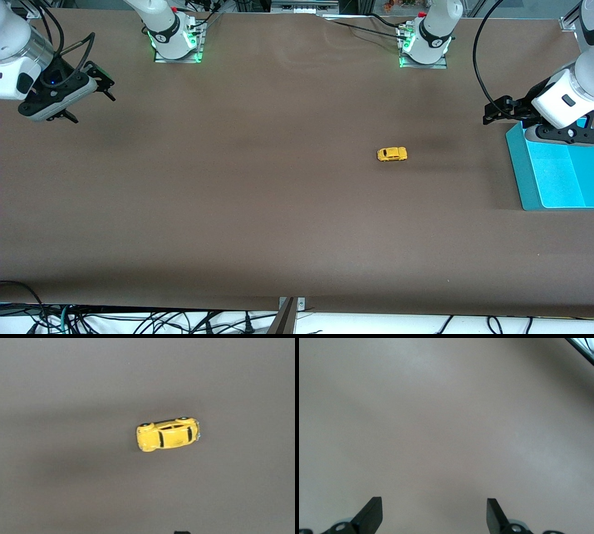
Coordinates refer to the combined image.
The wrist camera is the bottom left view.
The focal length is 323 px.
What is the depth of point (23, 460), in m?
0.58
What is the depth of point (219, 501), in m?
0.61
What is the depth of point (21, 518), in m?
0.60
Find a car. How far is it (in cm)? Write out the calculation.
Pixel: (168, 433)
Endpoints: (136, 439), (199, 429)
Size in the image = sqrt((199 - 136)^2 + (439 - 429)^2) = 64 px
Real size: about 10.7 cm
Distance from the camera = focal length * real size / size in the image = 323 * 10.7 / 64 = 54.0 cm
